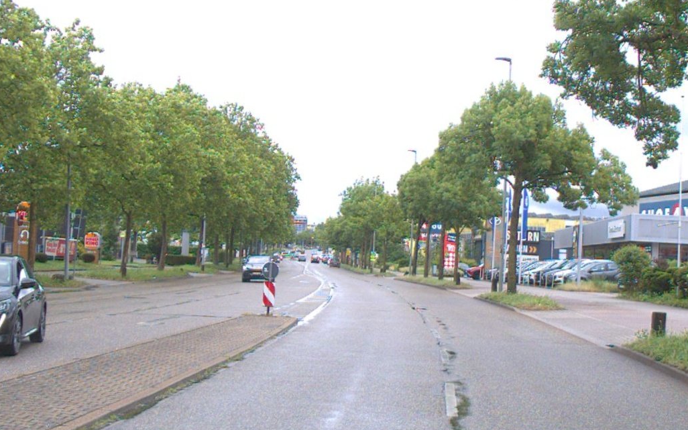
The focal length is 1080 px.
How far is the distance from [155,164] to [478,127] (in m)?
22.1

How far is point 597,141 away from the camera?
43.2 meters

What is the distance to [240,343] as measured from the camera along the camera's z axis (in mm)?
18478

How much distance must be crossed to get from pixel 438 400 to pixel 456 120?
31.2 m

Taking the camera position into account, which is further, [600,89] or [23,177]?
[23,177]

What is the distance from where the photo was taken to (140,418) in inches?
392

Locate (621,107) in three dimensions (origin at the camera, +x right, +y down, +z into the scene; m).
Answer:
(5.44, -2.00, 21.29)

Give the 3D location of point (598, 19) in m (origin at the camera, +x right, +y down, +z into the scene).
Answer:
(4.46, -3.27, 19.14)

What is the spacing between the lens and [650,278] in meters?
46.6

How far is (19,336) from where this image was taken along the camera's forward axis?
51.8 feet

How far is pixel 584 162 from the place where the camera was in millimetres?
40854

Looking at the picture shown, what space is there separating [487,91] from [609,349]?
2465cm

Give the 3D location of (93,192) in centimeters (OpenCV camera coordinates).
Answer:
(-1384, -116, 5980)

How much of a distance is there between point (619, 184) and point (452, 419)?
33111 mm

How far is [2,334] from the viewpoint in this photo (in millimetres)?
15594

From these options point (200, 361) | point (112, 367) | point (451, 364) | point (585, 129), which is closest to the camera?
point (112, 367)

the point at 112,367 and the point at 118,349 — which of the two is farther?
the point at 118,349

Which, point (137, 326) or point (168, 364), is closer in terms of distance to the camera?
point (168, 364)

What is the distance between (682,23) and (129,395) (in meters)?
12.9

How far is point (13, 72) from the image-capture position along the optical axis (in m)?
32.8

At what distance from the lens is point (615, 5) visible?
68.5 ft

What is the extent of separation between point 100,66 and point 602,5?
30.7 metres

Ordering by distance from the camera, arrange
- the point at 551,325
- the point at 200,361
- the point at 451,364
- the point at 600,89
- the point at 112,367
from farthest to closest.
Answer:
the point at 551,325
the point at 600,89
the point at 451,364
the point at 200,361
the point at 112,367
